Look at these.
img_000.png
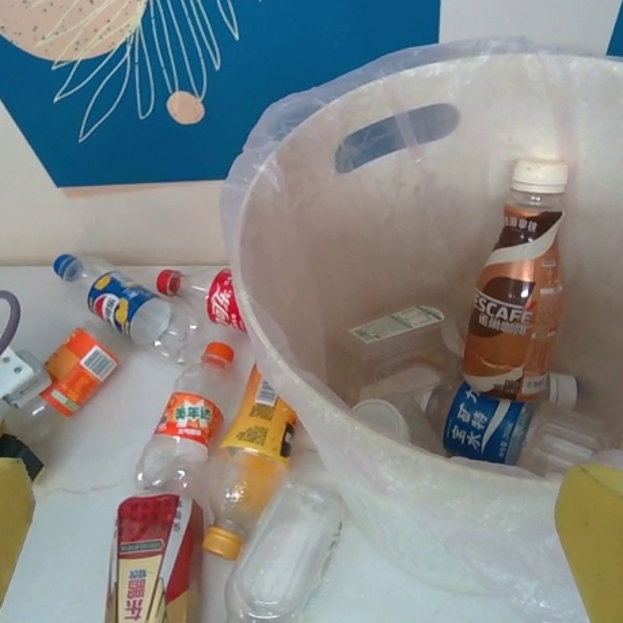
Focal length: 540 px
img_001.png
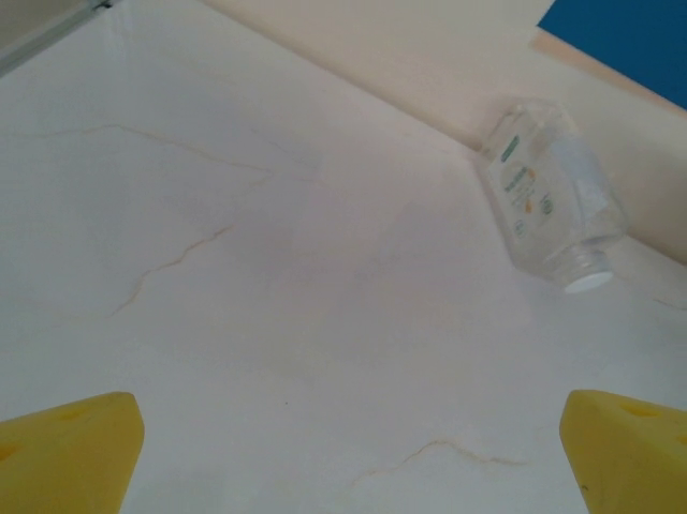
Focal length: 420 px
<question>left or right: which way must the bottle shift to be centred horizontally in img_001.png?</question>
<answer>left</answer>
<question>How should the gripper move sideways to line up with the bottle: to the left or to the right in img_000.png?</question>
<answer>right</answer>
